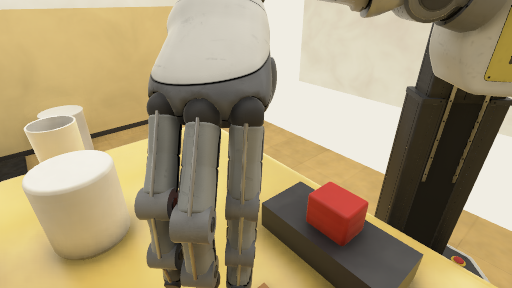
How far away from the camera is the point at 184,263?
0.14 meters

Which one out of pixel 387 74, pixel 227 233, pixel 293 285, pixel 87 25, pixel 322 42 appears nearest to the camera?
pixel 227 233

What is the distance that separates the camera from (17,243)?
14.44 inches

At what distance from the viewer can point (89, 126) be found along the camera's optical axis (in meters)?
2.51

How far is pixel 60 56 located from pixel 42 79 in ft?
0.76

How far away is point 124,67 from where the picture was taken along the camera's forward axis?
2.52 meters

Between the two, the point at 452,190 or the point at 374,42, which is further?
the point at 374,42

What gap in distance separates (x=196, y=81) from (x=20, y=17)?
8.641ft

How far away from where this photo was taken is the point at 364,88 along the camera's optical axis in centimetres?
353.0

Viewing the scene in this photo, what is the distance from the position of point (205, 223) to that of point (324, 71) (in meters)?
4.08

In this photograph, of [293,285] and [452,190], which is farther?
[452,190]

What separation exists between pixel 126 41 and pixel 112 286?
2.61 meters

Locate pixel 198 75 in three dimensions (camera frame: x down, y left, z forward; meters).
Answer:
(-0.033, 0.028, 0.133)

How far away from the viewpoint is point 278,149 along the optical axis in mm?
2360

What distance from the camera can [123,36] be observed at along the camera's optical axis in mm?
2428

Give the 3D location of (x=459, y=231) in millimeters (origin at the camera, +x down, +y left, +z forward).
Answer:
(489, -1136, 1517)

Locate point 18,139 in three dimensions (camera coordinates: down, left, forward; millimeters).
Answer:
(-37, 1930, 2208)

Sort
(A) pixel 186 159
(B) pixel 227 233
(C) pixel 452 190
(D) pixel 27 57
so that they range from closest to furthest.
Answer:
1. (A) pixel 186 159
2. (B) pixel 227 233
3. (C) pixel 452 190
4. (D) pixel 27 57

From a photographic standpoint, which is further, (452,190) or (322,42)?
(322,42)

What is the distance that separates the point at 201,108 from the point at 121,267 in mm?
299

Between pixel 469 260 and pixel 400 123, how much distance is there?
64.5 centimetres

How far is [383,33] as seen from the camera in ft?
10.31

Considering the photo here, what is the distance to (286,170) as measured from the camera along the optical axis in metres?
0.52
